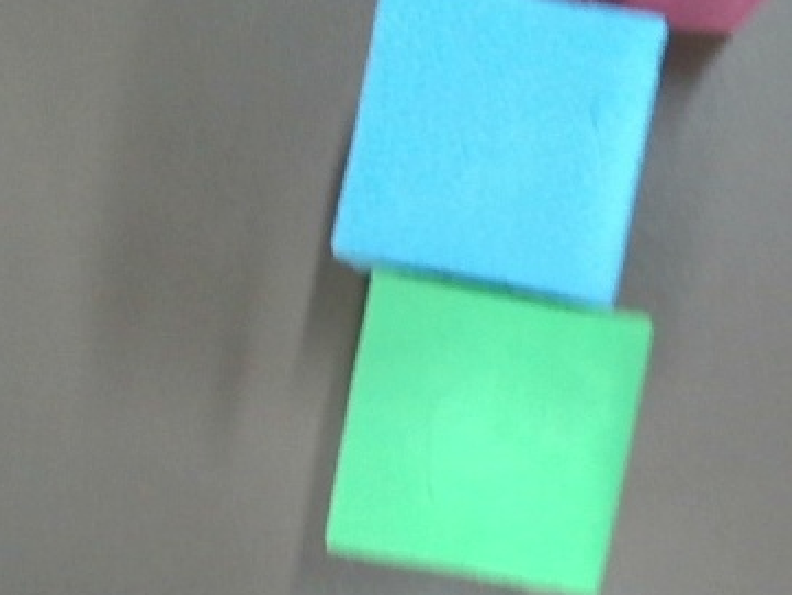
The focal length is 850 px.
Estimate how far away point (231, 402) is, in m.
0.24
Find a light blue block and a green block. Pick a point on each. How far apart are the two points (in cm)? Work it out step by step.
Light blue block: at (499, 135), depth ≈ 17.4 cm
Green block: at (488, 448), depth ≈ 18.1 cm
Offset in the image plane ≈ 6.5 cm
Depth offset = 18.1 - 17.4 = 0.7 cm
Total distance = √(offset in the image plane² + depth offset²) = √(6.5² + 0.7²) = 6.5 cm
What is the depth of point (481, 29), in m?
0.17
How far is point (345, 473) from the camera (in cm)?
18.1
